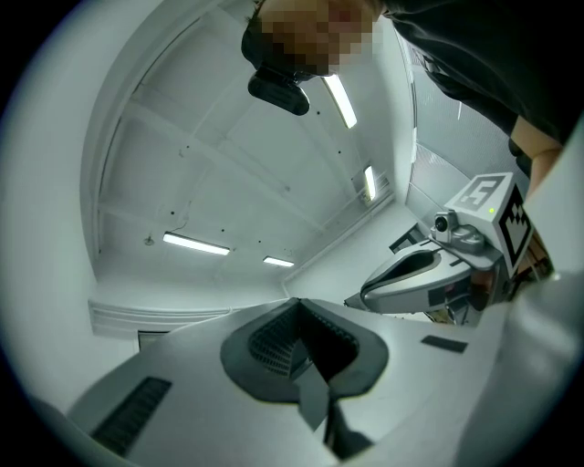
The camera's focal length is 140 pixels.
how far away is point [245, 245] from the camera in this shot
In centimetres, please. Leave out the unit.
355.1
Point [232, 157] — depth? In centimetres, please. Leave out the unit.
195.8
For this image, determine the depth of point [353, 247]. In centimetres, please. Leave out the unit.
419.5
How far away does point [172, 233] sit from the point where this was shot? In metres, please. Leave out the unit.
1.725
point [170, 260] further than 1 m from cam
yes
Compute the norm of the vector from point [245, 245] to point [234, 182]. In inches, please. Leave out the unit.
70.1
